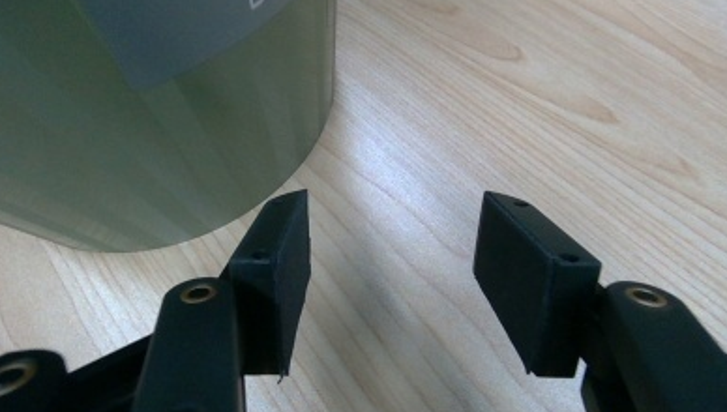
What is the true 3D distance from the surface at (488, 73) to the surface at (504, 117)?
2.5 cm
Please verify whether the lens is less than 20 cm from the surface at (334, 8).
yes
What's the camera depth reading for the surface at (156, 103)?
9.1 cm
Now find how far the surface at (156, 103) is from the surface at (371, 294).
9.2 cm
